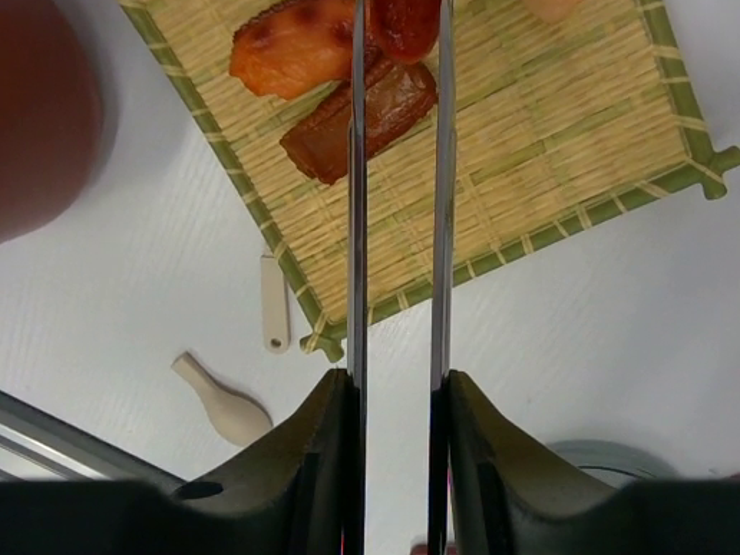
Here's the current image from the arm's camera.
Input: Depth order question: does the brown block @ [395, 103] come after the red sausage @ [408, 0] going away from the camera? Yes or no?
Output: Yes.
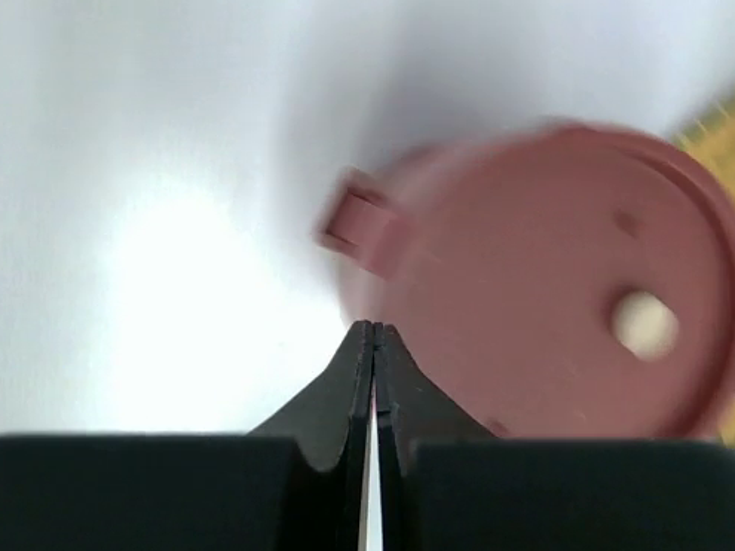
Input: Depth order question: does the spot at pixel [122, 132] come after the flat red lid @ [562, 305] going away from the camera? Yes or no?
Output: Yes.
